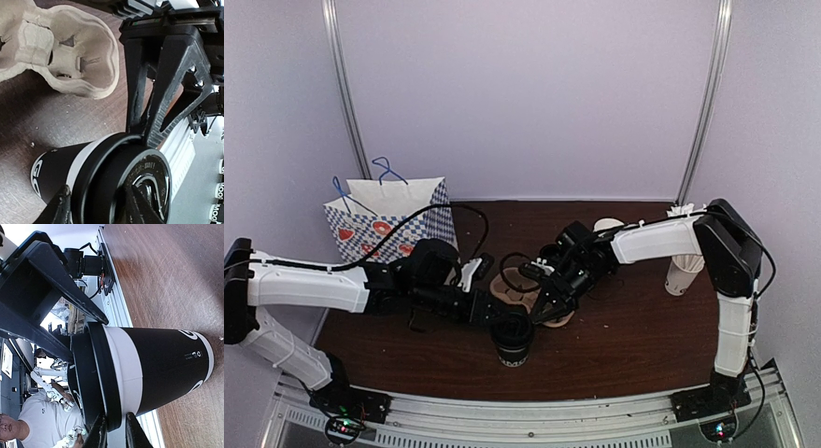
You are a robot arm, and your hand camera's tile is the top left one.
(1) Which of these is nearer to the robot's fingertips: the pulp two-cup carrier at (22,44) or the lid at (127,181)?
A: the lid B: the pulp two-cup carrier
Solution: A: the lid
